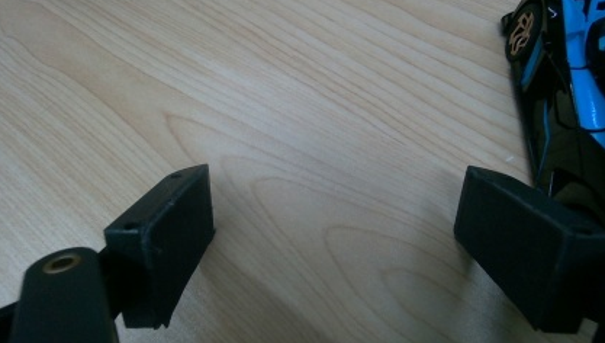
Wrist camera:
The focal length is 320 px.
the blue toy car @ (568, 89) depth (from camera): 4.0 inches
the spot at pixel (285, 12) depth from viewpoint: 6.0 inches
the spot at pixel (224, 96) depth value: 5.0 inches
depth diff the spot at pixel (462, 101) - the spot at pixel (241, 285): 1.2 inches
